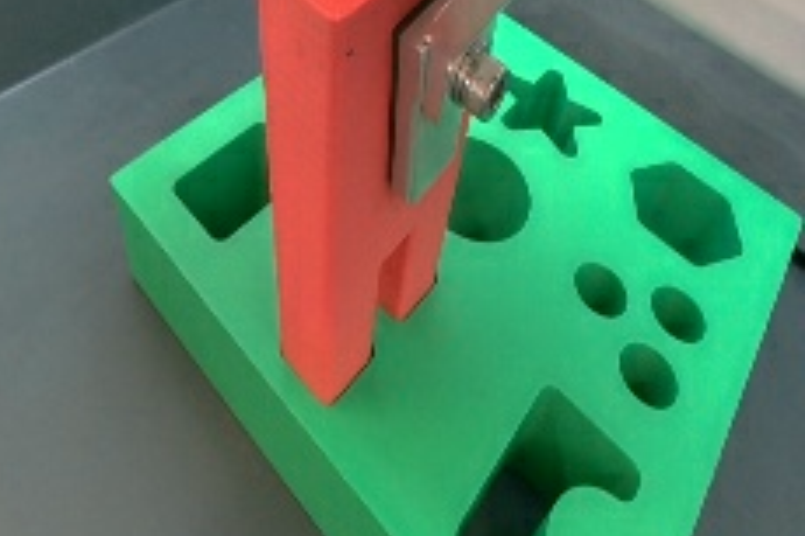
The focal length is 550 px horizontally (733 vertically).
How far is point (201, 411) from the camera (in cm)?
23.5
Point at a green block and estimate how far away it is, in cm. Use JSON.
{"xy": [519, 471], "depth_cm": 23.2}
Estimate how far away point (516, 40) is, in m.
0.317
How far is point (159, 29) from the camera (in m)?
0.379
